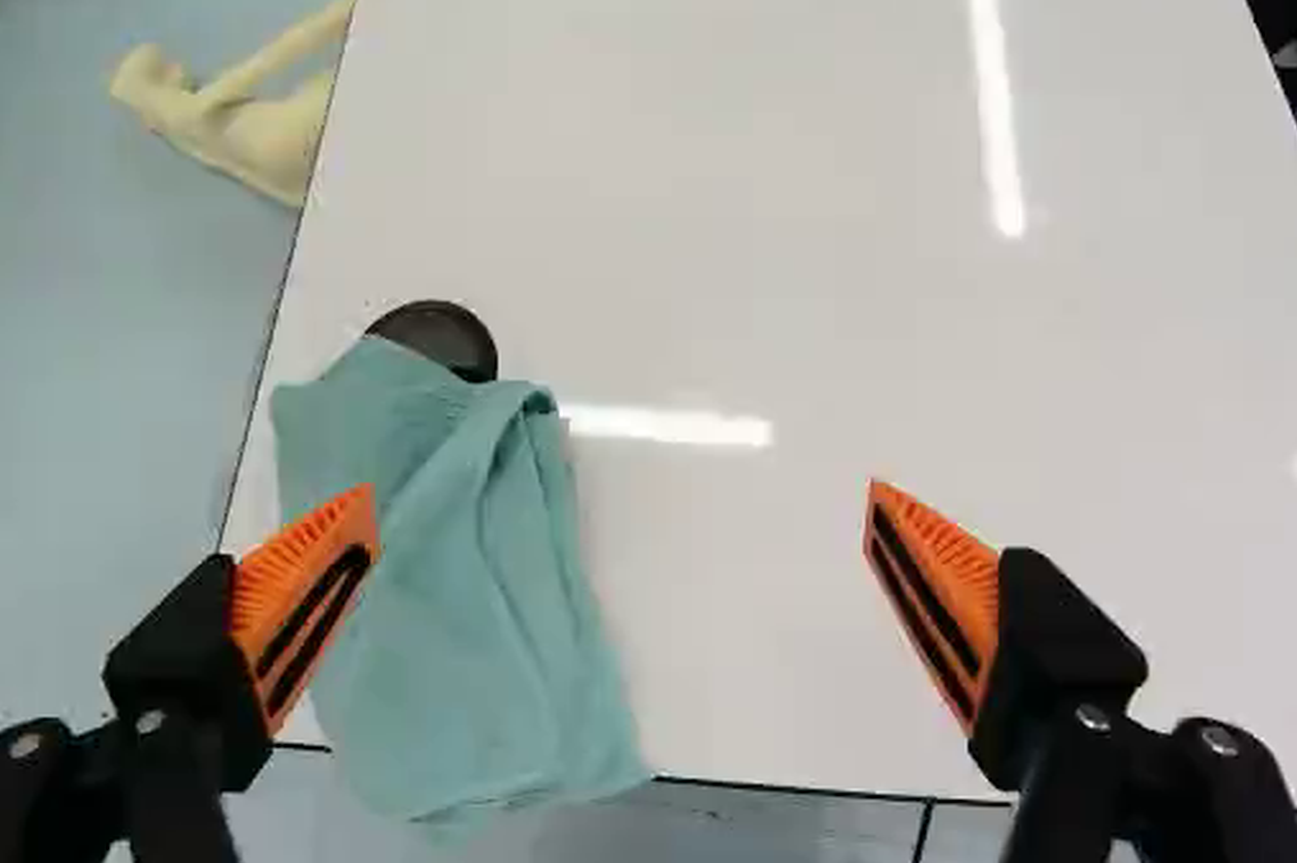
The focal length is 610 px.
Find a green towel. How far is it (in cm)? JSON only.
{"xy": [465, 608], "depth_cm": 25.9}
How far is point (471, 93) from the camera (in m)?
0.389
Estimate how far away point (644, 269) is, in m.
0.337
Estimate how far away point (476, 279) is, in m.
0.341
